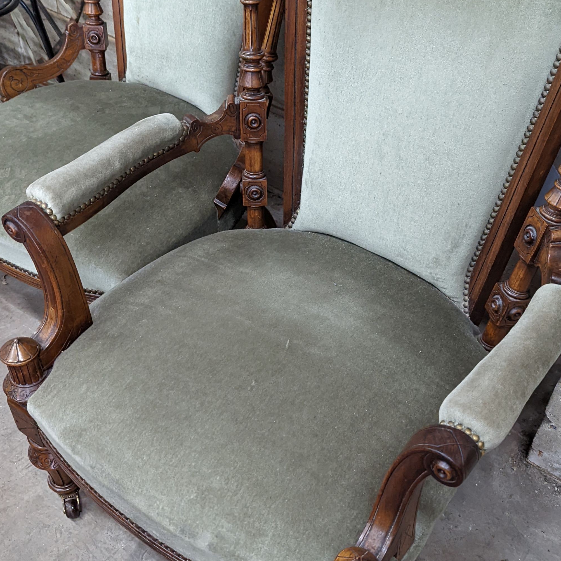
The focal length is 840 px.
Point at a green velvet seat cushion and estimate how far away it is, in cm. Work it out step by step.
Position in the image: (256, 400)
Edge pixels: (55, 447), (480, 347)
Apparent size = sqrt((480 - 55)**2 + (447 - 347)**2) = 437 px
Real size ~ 54.0 cm
Distance from the camera = focal length * real size / apparent size = 840 * 54.0 / 437 = 103.8 cm
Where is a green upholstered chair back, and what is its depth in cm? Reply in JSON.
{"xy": [427, 66], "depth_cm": 105.3}
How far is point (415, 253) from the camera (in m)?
1.173
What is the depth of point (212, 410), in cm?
100.8
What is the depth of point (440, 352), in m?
1.098
